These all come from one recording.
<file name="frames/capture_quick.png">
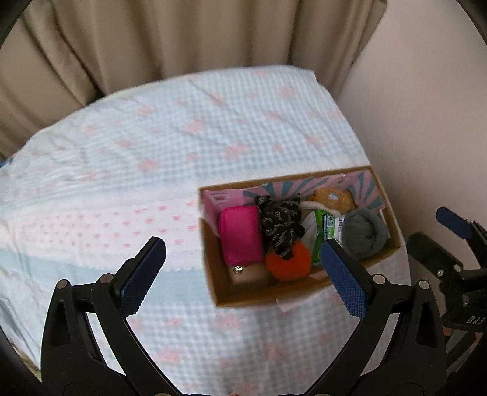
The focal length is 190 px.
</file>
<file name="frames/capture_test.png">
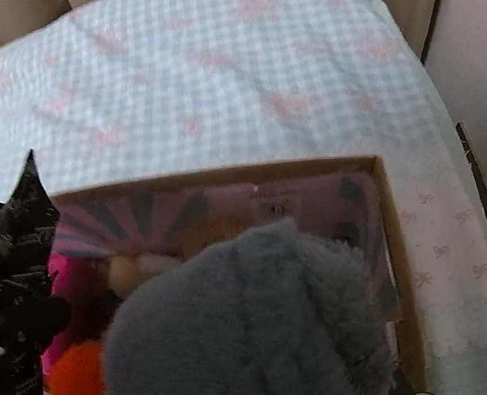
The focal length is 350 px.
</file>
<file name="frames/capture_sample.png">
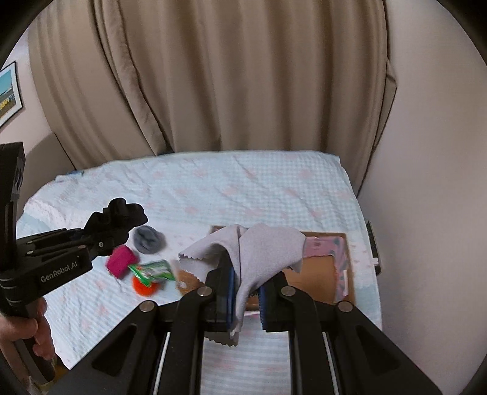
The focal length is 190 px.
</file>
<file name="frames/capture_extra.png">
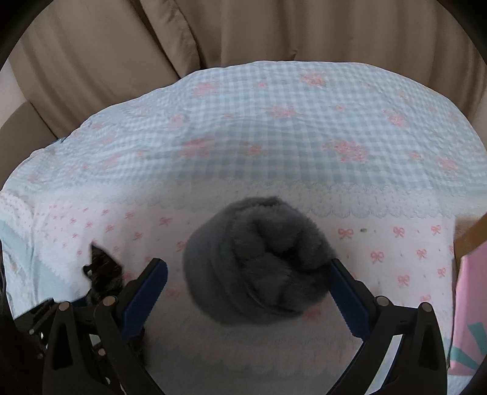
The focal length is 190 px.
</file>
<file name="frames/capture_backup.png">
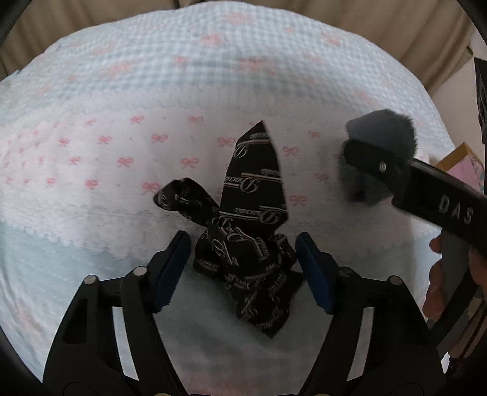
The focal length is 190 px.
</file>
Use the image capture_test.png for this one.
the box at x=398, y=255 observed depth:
14.5 cm
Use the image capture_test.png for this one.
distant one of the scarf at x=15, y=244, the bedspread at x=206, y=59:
the bedspread
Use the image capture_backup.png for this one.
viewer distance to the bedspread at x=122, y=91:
15.9 cm
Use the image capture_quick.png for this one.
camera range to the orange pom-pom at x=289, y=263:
26.0 cm
